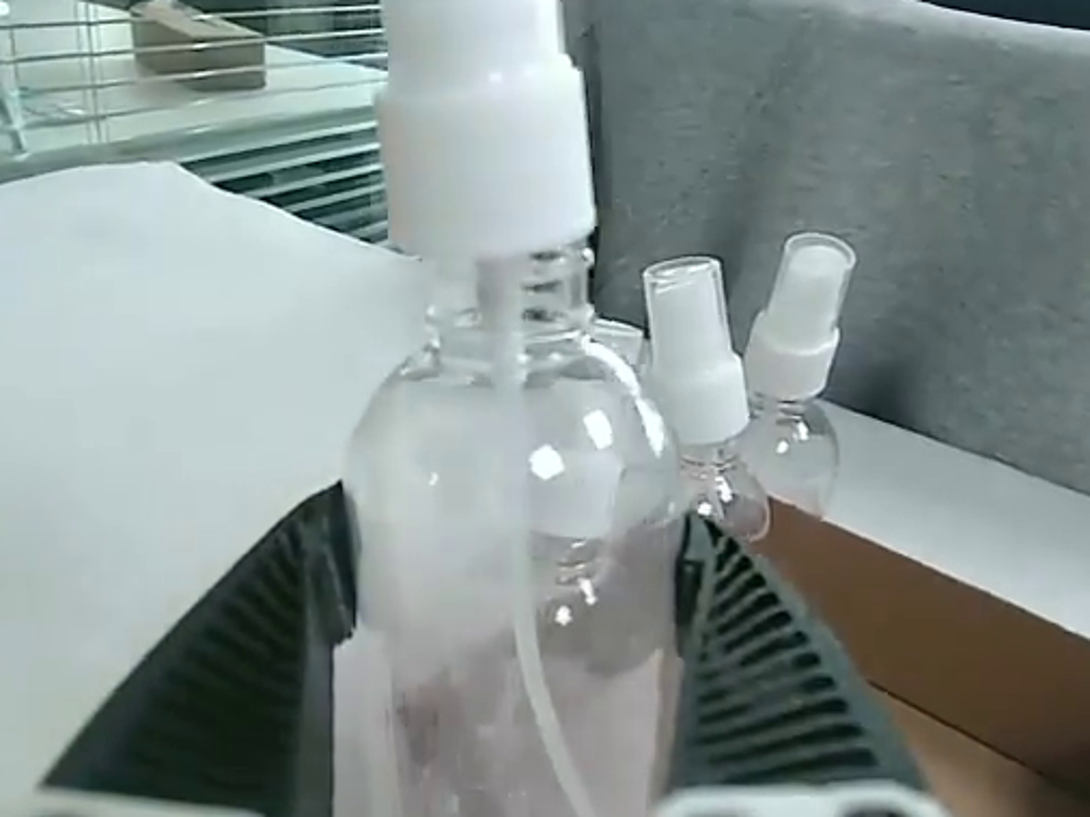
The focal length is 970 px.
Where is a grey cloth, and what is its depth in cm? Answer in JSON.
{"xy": [1004, 167], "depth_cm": 40.2}
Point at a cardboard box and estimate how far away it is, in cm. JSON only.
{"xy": [1052, 742], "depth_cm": 27.8}
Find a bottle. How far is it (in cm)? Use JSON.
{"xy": [789, 445], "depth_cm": 29.0}
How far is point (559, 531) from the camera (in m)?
0.117
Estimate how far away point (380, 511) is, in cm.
12.1
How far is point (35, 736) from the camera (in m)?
0.269
